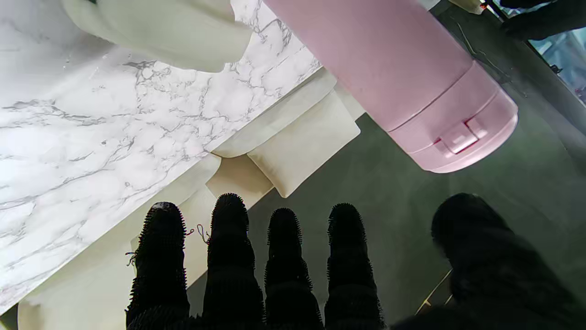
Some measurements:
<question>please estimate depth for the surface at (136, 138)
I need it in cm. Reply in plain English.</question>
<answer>The range from the camera to the surface at (136, 138) is 24.8 cm.</answer>
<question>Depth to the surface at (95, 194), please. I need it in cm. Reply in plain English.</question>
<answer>Seen from the camera, the surface at (95, 194) lies at a depth of 27.6 cm.</answer>
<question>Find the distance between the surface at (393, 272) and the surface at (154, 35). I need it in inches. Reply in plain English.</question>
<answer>The distance from the surface at (393, 272) to the surface at (154, 35) is 28.4 in.</answer>
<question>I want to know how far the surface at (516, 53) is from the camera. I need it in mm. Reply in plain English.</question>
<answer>In this image, the depth of the surface at (516, 53) is roughly 1004 mm.</answer>
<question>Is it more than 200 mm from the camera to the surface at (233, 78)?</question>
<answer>yep</answer>
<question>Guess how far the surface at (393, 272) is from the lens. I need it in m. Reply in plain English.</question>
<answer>Seen from the camera, the surface at (393, 272) lies at a depth of 0.654 m.</answer>
